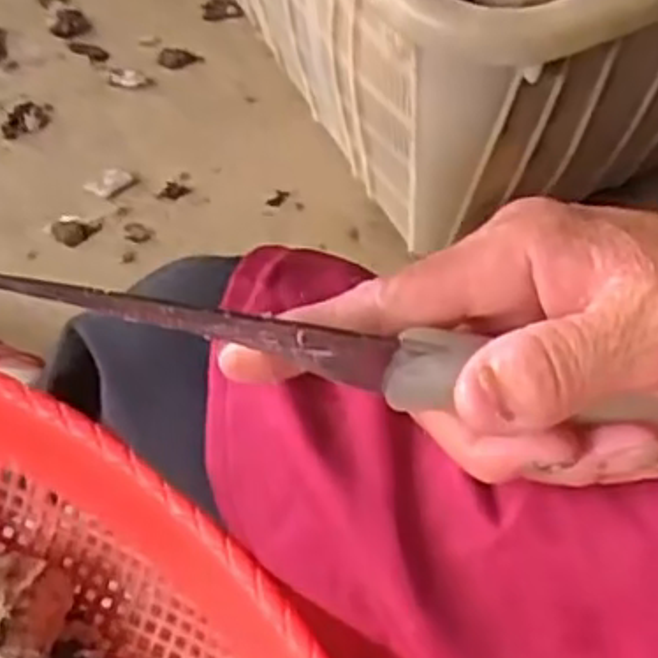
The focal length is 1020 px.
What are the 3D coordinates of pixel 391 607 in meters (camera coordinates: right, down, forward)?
(0.018, 0.080, 0.289)

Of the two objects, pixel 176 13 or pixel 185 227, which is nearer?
pixel 185 227

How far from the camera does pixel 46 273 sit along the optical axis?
0.807m

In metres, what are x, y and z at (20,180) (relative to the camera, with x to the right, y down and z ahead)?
(-0.253, -0.121, 0.840)

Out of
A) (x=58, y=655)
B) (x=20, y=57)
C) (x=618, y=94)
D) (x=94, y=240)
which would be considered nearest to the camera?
(x=58, y=655)

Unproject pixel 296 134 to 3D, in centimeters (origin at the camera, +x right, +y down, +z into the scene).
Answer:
(-2.8, -16.9, 88.7)

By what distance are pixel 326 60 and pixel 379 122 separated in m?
0.066

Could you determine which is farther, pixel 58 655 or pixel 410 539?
pixel 58 655

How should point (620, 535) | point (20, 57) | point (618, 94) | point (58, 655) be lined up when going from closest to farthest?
point (620, 535), point (58, 655), point (618, 94), point (20, 57)

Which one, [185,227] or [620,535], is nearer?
[620,535]

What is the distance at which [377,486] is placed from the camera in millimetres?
282

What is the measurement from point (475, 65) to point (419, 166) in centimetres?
12.2

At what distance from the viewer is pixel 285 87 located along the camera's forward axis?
2.960 feet

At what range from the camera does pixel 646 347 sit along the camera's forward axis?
0.232 metres

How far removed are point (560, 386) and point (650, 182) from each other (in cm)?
69.6

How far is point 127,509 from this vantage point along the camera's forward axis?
1.131 ft

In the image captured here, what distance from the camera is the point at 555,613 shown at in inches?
11.22

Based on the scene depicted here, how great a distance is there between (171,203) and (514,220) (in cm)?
62.1

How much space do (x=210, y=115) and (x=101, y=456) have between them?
0.610 meters

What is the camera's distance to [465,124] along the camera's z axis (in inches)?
24.78

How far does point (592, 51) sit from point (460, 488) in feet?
1.265

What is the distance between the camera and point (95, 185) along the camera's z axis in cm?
83.6

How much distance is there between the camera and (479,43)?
0.551m
